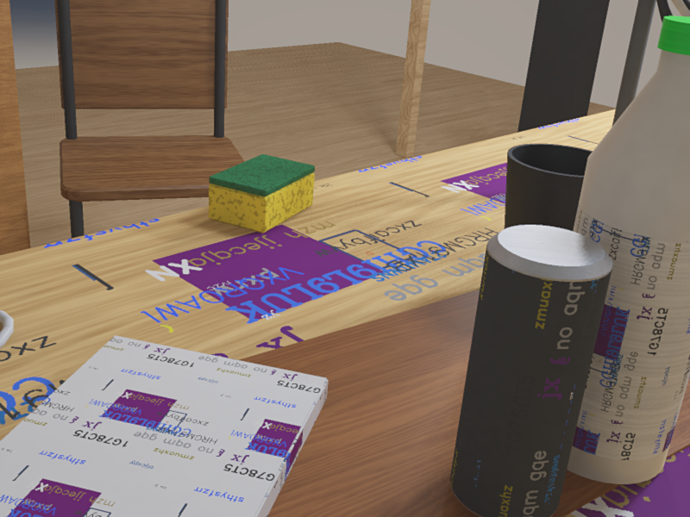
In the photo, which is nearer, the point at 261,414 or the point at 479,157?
the point at 261,414

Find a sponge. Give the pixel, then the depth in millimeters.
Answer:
(260, 192), 679 millimeters

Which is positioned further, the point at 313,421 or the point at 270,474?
the point at 313,421

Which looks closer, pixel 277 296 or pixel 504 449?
pixel 504 449

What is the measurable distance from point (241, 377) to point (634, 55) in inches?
21.97

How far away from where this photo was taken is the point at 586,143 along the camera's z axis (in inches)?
41.45

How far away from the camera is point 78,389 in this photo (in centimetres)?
43.6

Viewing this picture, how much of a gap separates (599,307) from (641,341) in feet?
0.186

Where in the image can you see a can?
(528, 369)

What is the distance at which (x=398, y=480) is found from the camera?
0.408 m

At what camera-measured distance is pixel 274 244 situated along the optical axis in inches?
26.54

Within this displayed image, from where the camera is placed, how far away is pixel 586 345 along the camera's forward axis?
346 millimetres

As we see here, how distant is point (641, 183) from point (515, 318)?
0.282 ft

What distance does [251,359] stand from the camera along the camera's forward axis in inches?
19.78

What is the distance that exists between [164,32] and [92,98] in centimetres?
24.8

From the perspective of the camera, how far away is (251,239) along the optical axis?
679 millimetres

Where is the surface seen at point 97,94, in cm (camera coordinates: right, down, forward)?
(-63.0, -41.7, 208.5)

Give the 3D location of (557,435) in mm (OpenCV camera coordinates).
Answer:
(93, 78, 361)

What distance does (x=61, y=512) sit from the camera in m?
0.351
